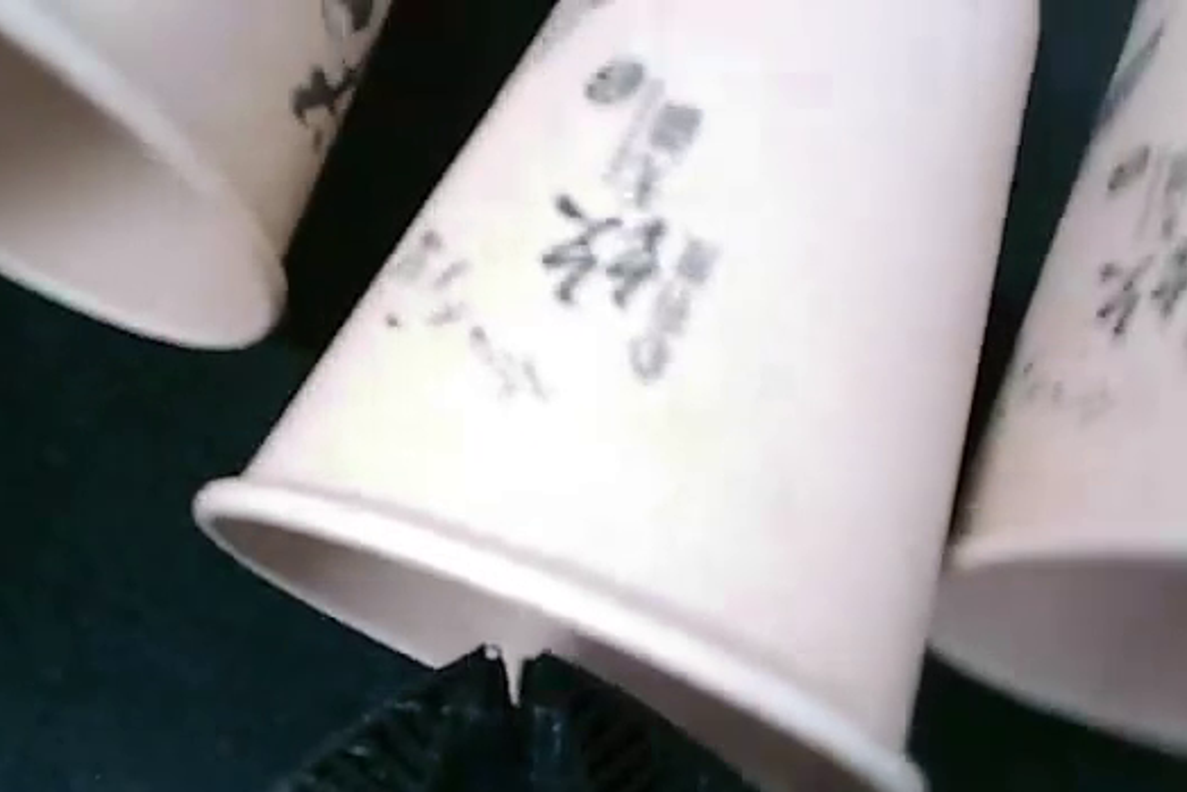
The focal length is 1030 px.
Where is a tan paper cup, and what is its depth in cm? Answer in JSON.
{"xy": [632, 420], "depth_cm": 8.4}
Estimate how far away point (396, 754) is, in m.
0.105
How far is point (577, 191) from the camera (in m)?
0.092
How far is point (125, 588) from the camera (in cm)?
14.5
